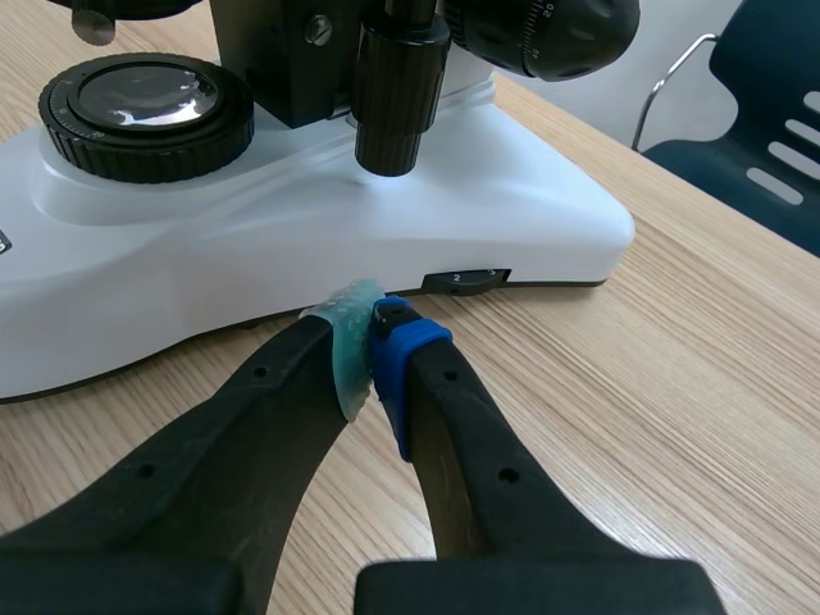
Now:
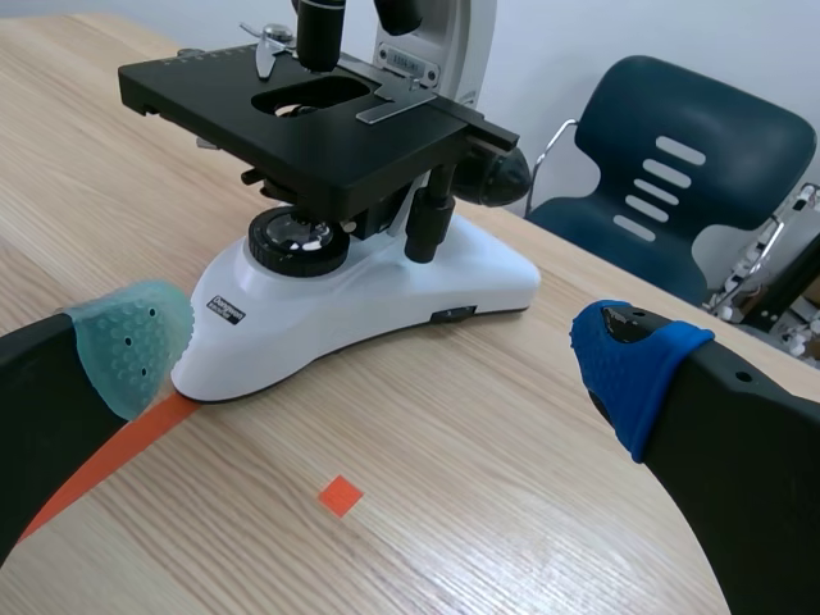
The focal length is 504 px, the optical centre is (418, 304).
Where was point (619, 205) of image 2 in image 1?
[758, 155]
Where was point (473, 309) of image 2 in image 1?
[503, 275]
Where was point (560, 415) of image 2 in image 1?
[634, 491]
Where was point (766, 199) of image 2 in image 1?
out of view
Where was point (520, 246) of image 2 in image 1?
[609, 182]
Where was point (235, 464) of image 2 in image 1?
out of view
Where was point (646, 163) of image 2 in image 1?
[808, 97]
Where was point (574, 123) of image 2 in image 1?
[712, 39]
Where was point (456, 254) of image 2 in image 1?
[481, 174]
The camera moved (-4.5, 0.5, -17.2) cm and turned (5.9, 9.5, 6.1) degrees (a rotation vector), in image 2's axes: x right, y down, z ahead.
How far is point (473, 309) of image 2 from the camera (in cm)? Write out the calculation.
In image 1: (503, 275)
Lens distortion: small
With the camera's turn undone = (503, 275) rotated by (-5.9, -9.5, -6.1) degrees = (418, 323)
Disparity in x = 418 - 473 = -55 px
Pixels from centre = 418 - 418 = 0 px
Depth = (focal length * move right - pixels from centre * move ahead) / disparity = (504 * (-4.5) - 0 * (-17.2)) / (-55) = (-2268 - 0) / (-55) = -2268 / (-55) = 41.2 cm
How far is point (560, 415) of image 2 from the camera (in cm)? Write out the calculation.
In image 1: (634, 491)
Lens distortion: small
With the camera's turn undone = (634, 491) rotated by (-5.9, -9.5, -6.1) degrees = (568, 520)
Disparity in y = 520 - 415 = 105 px
Pixels from centre = 520 - 304 = 216 px
Depth = (focal length * move down - pixels from centre * move ahead) / disparity = (504 * 0.5 - 216 * (-17.2)) / 105 = (252 - (-3715.2)) / 105 = 3967.2 / 105 = 37.8 cm
